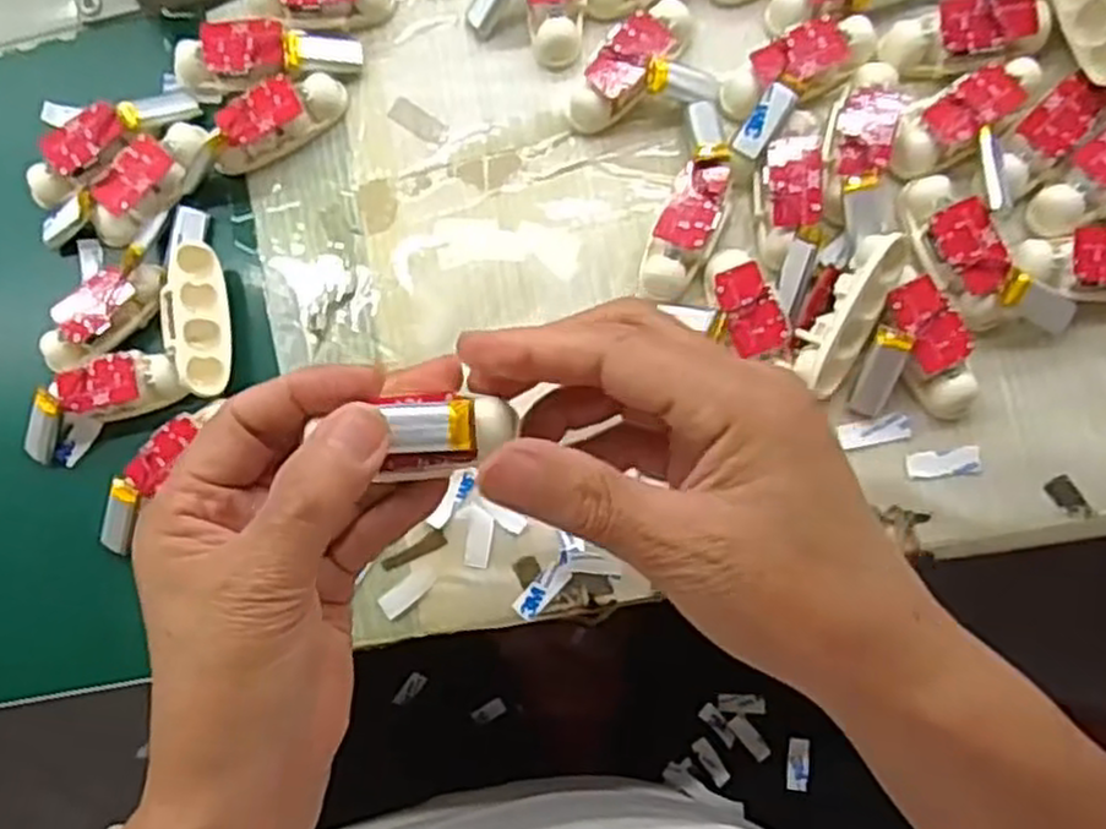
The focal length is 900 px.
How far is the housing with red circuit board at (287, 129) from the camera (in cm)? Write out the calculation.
Edge pixels: (214, 155), (346, 88)
Physical span ≈ 6.5 cm
Apparent span = √((346 - 214)² + (155 - 88)²) = 148 px
Depth = focal length × physical span / apparent span = 900 × 6.5 / 148 = 39.5 cm
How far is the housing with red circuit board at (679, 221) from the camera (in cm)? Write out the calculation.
Edge pixels: (718, 158), (656, 301)
Physical span ≈ 6.4 cm
Apparent span = √((718 - 656)² + (301 - 158)²) = 156 px
Depth = focal length × physical span / apparent span = 900 × 6.4 / 156 = 36.9 cm
